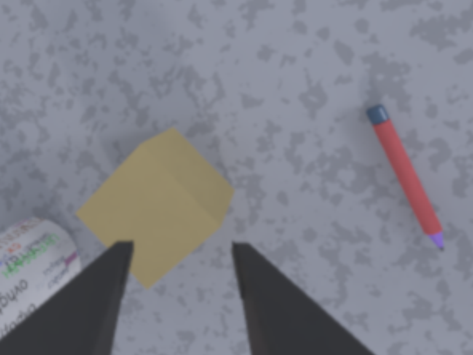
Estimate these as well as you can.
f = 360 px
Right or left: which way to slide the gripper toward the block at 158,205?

Should be left.

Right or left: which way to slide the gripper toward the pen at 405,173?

Should be right.

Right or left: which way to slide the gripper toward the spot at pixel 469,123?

Should be right.

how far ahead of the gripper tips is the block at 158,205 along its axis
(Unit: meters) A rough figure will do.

0.07 m forward.

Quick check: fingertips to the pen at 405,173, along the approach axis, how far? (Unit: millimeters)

Approximately 81 mm.

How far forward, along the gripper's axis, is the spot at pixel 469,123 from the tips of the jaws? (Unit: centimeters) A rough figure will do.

Roughly 9 cm ahead of the tips.

